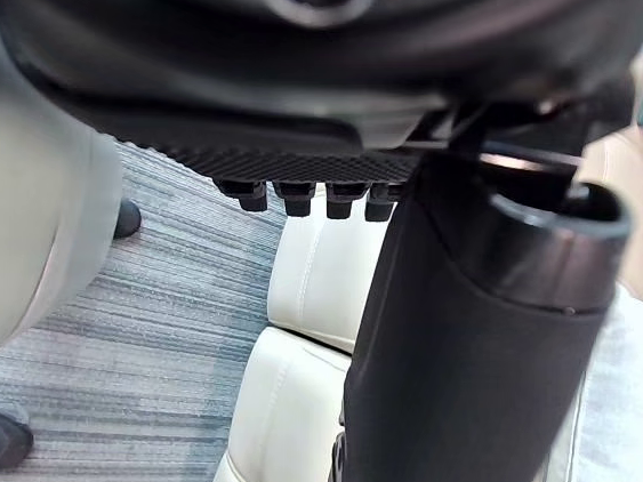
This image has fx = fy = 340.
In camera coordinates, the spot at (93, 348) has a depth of 52.1 cm.
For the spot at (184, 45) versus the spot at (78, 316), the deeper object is the spot at (78, 316).
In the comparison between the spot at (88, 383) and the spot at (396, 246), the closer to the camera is the spot at (396, 246).
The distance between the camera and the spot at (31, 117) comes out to 16.4 cm.
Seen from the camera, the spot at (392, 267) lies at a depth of 6.1 cm.
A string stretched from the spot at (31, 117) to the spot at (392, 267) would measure 19.1 cm.
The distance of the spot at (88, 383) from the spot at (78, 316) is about 10.4 cm.
